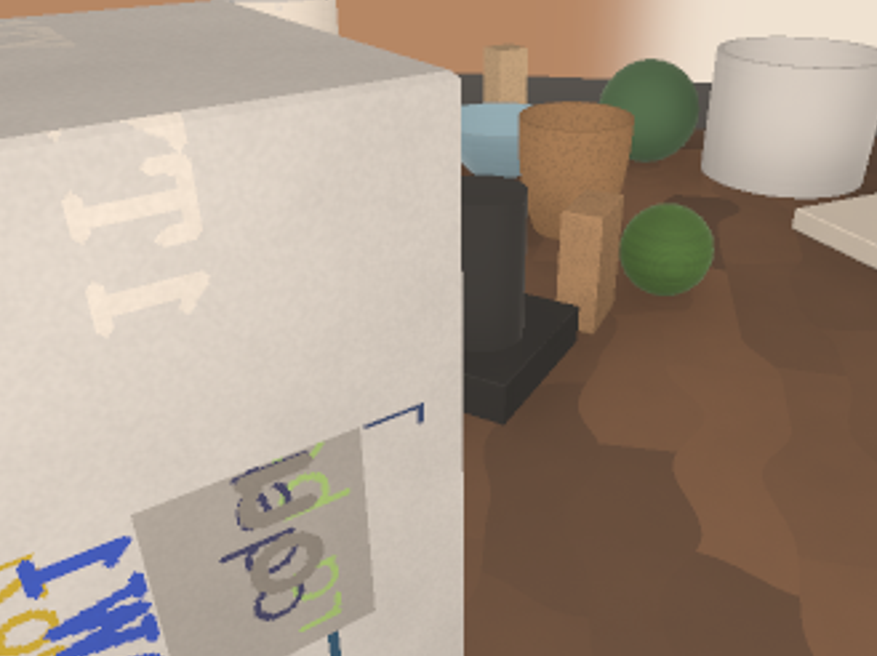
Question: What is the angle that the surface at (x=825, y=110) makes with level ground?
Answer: 90°

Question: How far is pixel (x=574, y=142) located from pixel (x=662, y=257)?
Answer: 8 cm

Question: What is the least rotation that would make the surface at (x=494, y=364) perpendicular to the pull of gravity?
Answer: 2°

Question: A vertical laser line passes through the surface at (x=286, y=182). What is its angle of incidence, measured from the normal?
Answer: 90°

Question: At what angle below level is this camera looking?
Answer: 29°

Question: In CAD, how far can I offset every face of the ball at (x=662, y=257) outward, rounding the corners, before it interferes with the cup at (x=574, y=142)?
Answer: 4 cm

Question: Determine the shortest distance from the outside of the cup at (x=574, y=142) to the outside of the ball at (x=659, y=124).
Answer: 8 cm

